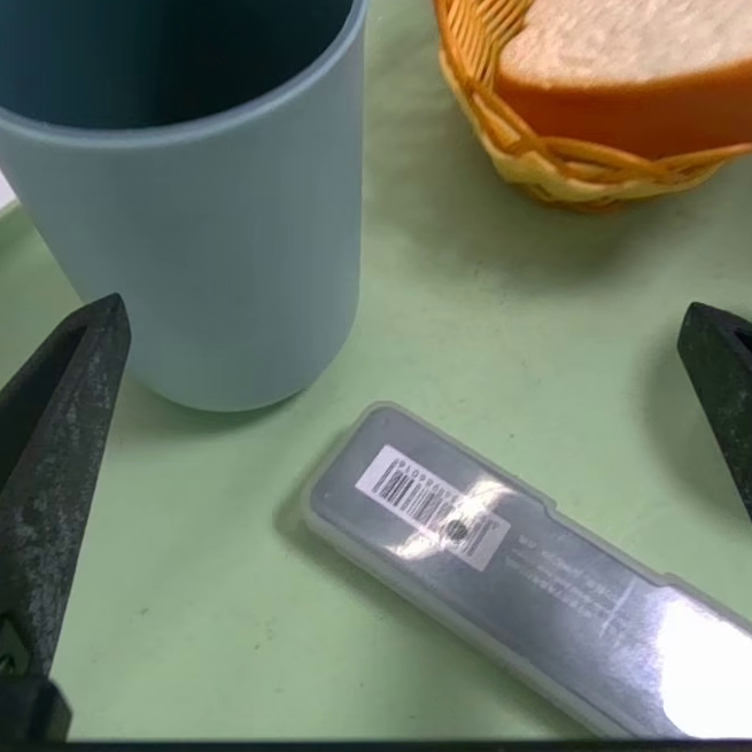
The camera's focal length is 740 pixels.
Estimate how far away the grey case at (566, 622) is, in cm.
15.8
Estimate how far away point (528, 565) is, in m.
0.16
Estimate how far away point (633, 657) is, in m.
0.15
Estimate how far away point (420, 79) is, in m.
0.26
